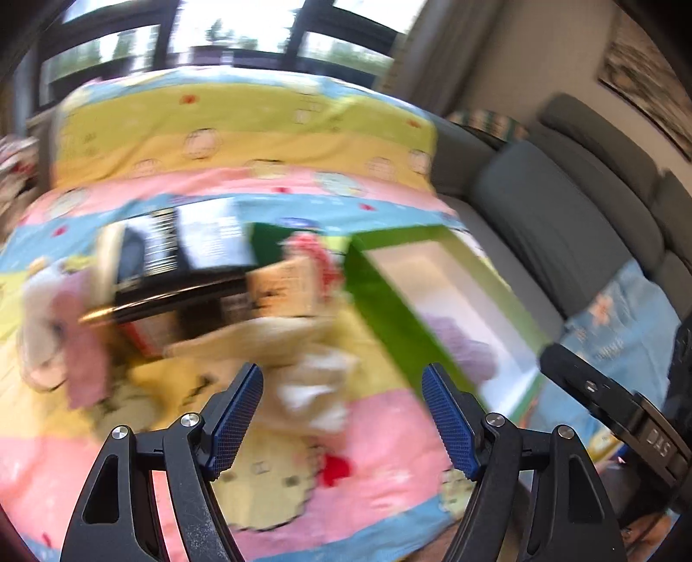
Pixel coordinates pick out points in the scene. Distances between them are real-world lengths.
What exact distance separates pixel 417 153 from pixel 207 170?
1.752 feet

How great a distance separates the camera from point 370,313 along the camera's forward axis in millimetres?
294

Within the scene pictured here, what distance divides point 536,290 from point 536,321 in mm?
158

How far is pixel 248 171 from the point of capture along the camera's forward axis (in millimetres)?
444

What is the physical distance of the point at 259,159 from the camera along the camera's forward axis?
1.596 ft

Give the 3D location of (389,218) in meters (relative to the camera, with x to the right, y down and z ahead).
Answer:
(0.085, -0.146, 0.485)

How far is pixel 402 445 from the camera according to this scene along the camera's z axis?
0.736 ft

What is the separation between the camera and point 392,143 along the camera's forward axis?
59.8 cm

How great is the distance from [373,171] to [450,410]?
637mm

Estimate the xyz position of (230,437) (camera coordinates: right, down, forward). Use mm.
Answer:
(-38, 47, 75)

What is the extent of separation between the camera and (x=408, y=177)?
659 millimetres

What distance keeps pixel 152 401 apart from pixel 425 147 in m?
0.798

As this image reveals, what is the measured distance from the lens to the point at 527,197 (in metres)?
0.648

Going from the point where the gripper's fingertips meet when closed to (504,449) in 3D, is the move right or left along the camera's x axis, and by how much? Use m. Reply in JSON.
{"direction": "right", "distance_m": 0.047}

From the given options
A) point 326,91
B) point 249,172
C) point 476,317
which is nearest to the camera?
point 476,317

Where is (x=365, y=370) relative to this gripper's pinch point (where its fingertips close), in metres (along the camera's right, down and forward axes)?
(0.023, 0.043, 0.142)

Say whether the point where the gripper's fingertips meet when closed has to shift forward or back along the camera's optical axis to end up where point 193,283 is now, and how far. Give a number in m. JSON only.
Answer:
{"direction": "forward", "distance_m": 0.041}

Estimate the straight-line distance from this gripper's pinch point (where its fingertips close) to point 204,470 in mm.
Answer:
85

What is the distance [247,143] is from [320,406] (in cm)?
52.3

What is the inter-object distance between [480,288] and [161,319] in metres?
0.403

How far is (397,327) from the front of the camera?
263 millimetres

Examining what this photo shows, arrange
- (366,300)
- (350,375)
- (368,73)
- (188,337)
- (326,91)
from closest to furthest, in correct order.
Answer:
(188,337), (350,375), (366,300), (326,91), (368,73)

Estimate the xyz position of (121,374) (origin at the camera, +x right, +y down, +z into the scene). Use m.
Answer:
(-0.214, 0.076, 0.183)

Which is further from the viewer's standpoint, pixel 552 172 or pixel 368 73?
pixel 368 73

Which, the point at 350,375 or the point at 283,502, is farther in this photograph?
the point at 350,375

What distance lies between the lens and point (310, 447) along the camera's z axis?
0.205m
